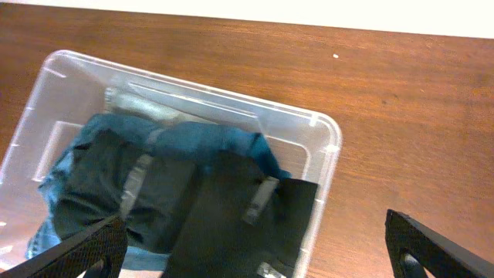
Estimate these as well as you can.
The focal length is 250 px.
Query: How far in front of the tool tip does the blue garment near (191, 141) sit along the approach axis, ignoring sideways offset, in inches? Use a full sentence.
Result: The remaining forward travel before the fingers are even with the blue garment near (191, 141) is 9.2 in.
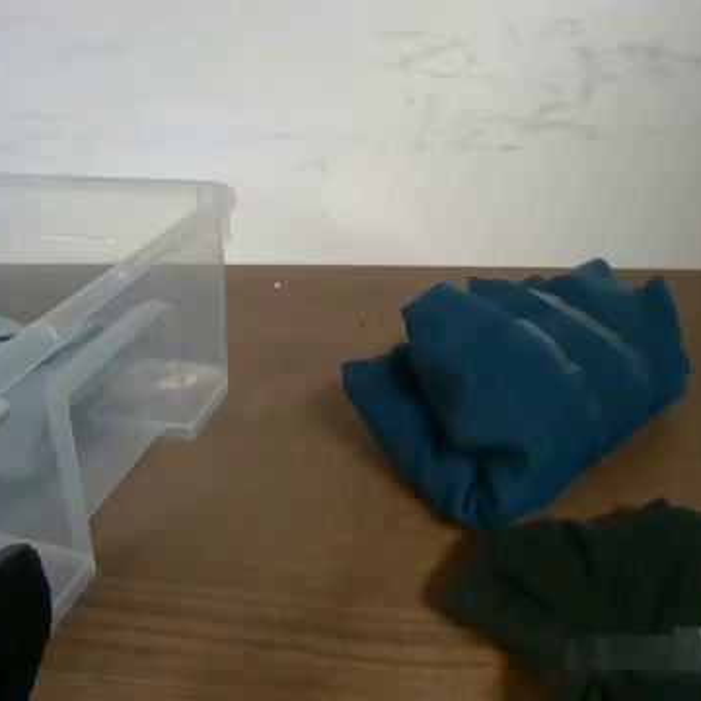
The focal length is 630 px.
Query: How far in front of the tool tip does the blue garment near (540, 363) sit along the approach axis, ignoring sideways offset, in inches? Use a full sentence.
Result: The remaining forward travel before the fingers are even with the blue garment near (540, 363) is 8.0 in.
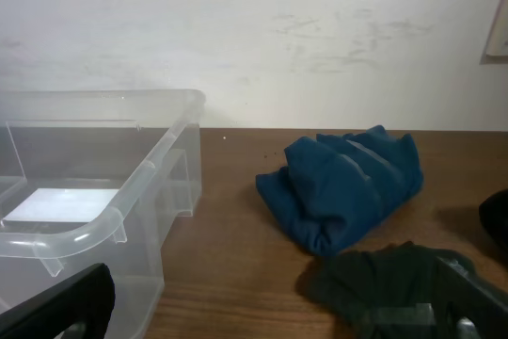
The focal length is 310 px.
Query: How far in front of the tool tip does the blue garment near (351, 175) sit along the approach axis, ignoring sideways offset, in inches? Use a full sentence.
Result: The remaining forward travel before the fingers are even with the blue garment near (351, 175) is 8.0 in.
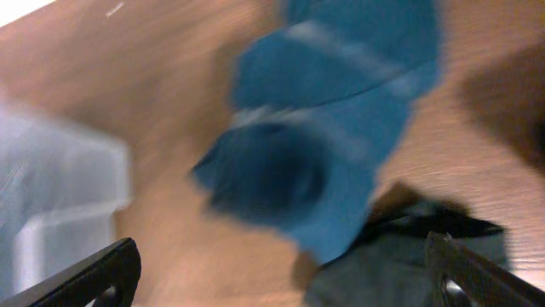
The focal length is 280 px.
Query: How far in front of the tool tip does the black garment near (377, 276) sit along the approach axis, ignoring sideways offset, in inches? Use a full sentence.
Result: The remaining forward travel before the fingers are even with the black garment near (377, 276) is 2.8 in.
